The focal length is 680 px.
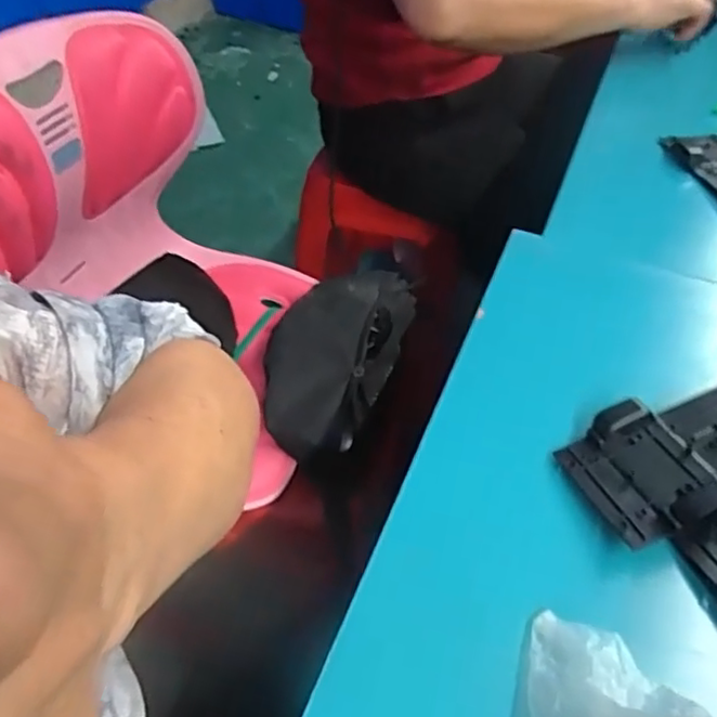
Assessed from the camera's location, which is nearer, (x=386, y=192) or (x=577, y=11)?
(x=577, y=11)

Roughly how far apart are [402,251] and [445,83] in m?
0.332

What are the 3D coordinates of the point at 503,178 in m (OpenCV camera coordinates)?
(0.221, -0.276, 1.043)

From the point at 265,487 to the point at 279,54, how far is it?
217.2 centimetres

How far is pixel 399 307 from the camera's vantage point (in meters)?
0.736

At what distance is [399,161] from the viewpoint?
1.097m

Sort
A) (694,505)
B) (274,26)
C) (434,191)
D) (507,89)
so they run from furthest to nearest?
(274,26), (434,191), (507,89), (694,505)

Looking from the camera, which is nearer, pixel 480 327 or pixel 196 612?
pixel 480 327

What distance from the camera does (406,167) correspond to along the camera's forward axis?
1.099 metres

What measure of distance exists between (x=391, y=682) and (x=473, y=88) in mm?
837

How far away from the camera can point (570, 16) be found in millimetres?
705

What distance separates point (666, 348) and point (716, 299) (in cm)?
7.1

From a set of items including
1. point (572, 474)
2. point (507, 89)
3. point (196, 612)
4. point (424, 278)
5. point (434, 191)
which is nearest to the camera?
point (572, 474)

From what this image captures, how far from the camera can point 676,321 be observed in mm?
476

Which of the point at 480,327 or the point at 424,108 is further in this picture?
the point at 424,108

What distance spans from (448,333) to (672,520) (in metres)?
0.595

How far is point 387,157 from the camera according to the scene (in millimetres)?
1097

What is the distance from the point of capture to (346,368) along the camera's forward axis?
2.324 feet

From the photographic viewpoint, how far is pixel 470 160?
1.044m

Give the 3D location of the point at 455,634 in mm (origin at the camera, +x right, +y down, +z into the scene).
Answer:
(50, 143, 352)

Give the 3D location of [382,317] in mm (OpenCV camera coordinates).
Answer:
(26, -44, 732)

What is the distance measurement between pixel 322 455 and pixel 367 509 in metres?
0.067

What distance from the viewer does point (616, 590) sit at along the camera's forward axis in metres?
0.355
